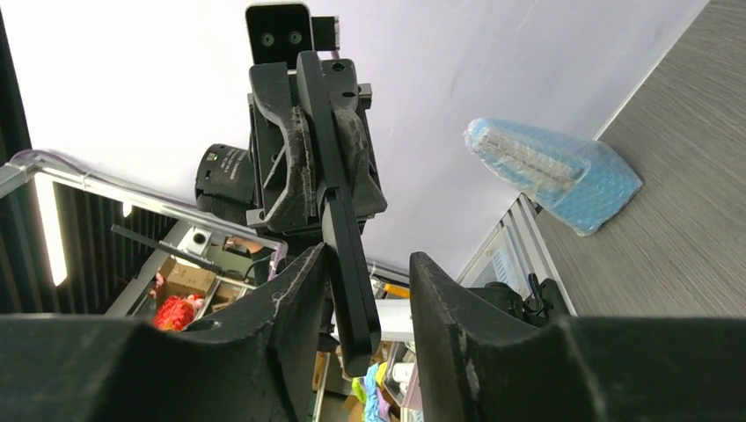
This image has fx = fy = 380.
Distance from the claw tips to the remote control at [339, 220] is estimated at 22 millimeters.
